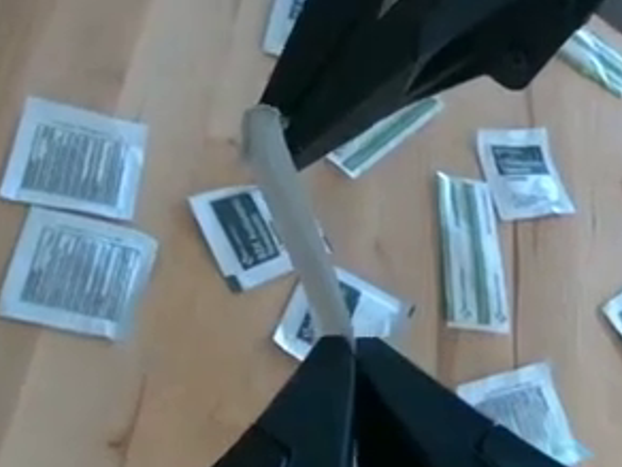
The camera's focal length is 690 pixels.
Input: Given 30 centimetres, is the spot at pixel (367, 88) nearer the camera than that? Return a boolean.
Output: True
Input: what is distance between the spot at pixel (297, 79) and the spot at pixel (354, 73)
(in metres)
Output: The distance is about 0.012 metres.
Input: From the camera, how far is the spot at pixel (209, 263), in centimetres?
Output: Close to 31.5 centimetres.
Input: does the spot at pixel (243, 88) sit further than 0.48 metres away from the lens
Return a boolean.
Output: False
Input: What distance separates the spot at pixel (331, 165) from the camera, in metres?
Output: Approximately 0.362 metres.
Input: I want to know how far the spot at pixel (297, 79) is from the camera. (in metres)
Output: 0.140 metres.
